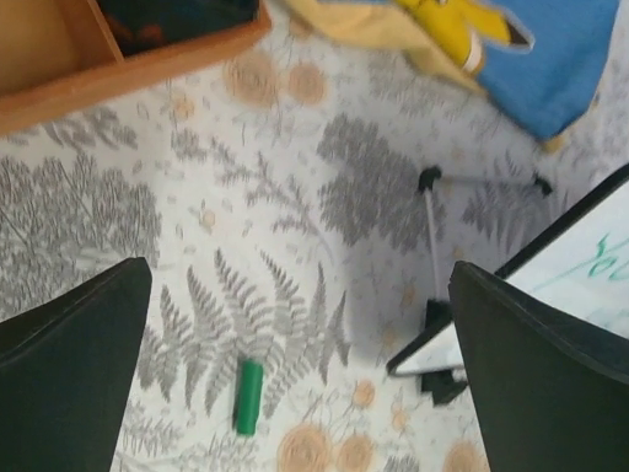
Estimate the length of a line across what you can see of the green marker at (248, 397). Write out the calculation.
True span ~ 4.2 cm
Opposite edges: (244, 435), (253, 360)
Apparent span = sqrt((253 - 244)**2 + (435 - 360)**2) = 76 px
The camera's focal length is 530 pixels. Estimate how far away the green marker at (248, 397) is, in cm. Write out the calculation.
Distance from the camera = focal length * true span / apparent span = 530 * 4.2 / 76 = 29.3 cm
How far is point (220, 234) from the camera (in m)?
0.308
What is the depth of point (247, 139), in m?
0.324
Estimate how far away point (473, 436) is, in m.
0.408
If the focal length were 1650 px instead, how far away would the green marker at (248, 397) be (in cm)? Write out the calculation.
Distance from the camera = focal length * true span / apparent span = 1650 * 4.2 / 76 = 91.2 cm
